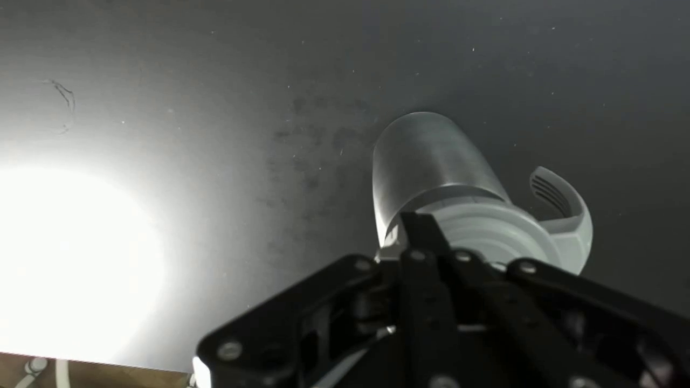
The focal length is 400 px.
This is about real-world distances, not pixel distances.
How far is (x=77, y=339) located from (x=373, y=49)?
53.8cm

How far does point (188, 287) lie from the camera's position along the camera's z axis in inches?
19.43

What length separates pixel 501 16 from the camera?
356 millimetres

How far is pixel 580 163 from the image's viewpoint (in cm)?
40.0

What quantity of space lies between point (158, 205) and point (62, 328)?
249 millimetres

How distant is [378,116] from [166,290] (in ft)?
1.123

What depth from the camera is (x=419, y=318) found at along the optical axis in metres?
0.090

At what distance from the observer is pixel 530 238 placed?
17.6cm

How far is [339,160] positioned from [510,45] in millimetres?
196

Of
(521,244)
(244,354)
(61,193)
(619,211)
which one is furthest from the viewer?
(61,193)

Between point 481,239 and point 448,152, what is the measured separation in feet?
0.341

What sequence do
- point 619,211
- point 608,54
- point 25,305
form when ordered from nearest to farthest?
point 608,54 < point 619,211 < point 25,305

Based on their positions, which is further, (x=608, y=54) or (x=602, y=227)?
(x=602, y=227)

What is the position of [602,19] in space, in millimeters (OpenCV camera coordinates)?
(226, -157, 351)

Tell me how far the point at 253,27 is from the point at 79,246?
34.2cm

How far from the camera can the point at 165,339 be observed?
20.75 inches

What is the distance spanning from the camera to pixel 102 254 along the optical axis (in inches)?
19.08

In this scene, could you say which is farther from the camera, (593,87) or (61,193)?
(61,193)

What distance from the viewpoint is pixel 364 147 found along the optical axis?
16.15 inches

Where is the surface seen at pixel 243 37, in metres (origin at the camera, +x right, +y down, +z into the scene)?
(-0.099, -0.152, 0.379)

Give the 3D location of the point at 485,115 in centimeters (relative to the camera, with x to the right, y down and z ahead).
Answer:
(13.6, -8.0, 38.9)

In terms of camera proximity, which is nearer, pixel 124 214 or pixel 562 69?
pixel 562 69

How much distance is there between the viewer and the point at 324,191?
1.419 ft
